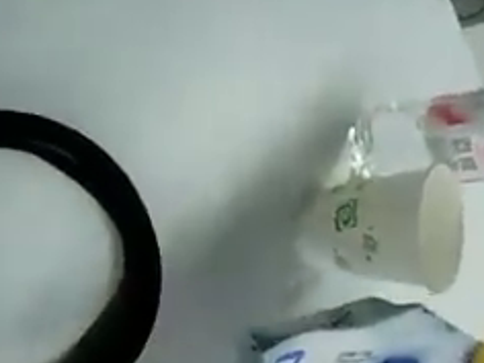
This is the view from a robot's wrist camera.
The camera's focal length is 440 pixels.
Q: open gripper how much for the paper cup seen at column 382, row 226? A rough figure will do.
A: It's about 5 centimetres across.
Q: Find the depth of the paper cup seen at column 382, row 226. A rough figure will do.
A: About 22 centimetres.
